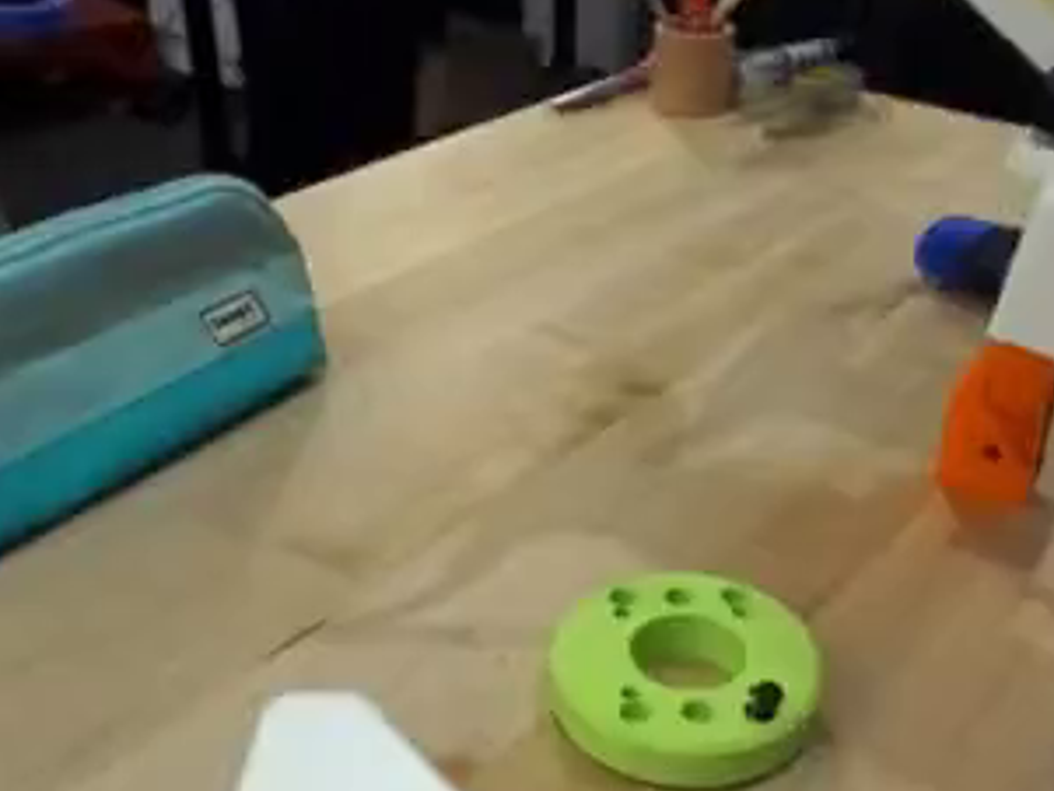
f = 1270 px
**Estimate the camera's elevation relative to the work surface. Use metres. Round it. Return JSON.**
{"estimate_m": 0.29}

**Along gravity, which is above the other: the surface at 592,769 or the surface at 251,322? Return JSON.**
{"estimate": "surface at 251,322"}

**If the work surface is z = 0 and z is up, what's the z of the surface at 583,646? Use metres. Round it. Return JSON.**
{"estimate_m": 0.02}

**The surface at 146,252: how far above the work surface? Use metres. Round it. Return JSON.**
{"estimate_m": 0.09}

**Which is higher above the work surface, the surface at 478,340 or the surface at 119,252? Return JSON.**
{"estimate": "surface at 119,252"}

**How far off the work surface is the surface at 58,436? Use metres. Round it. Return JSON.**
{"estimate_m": 0.03}

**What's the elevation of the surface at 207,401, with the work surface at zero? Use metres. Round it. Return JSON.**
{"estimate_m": 0.02}

